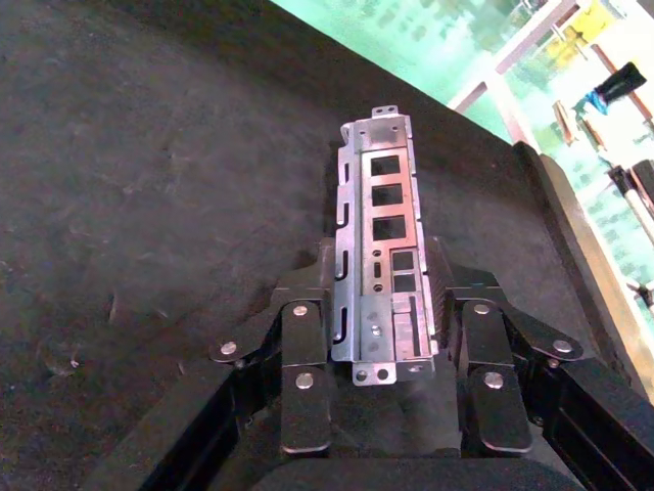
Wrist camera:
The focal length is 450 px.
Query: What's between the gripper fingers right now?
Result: A silver metal bracket with cutouts
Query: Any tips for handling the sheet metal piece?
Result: Grip gently, avoid bending it, watch for sharp edges
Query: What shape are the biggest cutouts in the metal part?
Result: Roughly square
Query: Say which is nearer to the lens: the matte textured panel at (126, 205) or the point at (581, 311).
Result: the matte textured panel at (126, 205)
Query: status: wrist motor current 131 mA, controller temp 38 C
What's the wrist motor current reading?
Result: The wrist motor current is 131 mA.
